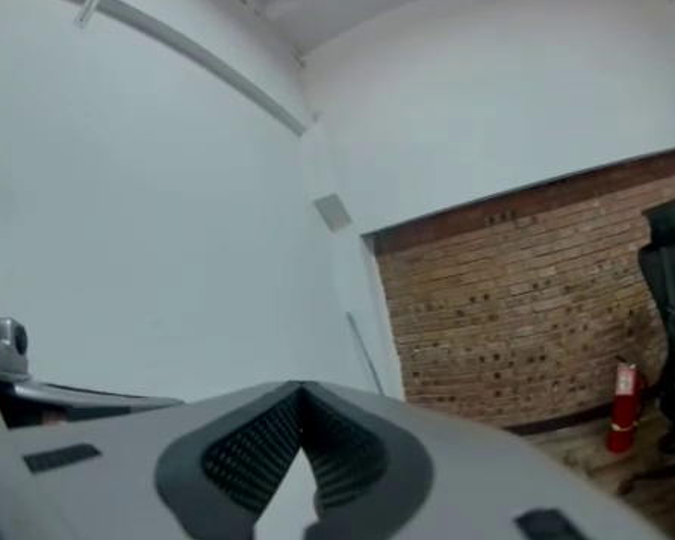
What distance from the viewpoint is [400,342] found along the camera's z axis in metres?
1.395

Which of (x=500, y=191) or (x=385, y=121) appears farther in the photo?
(x=385, y=121)

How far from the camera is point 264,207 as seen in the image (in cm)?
84.4

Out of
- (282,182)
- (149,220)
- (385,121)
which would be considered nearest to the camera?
(149,220)

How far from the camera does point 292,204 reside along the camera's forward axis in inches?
41.03

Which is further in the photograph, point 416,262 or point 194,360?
point 416,262

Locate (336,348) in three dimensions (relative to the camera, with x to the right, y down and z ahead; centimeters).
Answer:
(0.1, 39.4, 111.5)

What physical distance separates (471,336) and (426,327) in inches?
10.47

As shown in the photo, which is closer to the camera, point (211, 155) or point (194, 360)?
point (194, 360)

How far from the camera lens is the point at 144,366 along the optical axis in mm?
354

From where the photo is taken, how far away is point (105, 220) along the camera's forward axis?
0.327 m

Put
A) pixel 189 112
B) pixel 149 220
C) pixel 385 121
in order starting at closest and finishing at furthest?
1. pixel 149 220
2. pixel 189 112
3. pixel 385 121

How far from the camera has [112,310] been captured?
32.1cm

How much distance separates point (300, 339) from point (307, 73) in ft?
6.360

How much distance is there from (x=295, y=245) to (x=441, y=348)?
1031 millimetres

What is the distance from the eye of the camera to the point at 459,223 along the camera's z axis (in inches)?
49.21

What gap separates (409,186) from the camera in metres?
1.211

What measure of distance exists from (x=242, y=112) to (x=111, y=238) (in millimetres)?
806

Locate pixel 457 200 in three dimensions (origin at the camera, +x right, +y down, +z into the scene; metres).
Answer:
(0.634, -0.356, 1.120)

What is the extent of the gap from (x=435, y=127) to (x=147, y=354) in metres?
1.562

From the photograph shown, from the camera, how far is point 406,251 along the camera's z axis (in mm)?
1383

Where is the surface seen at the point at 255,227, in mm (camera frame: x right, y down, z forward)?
(-294, -153, 774)

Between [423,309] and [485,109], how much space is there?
1.191 m
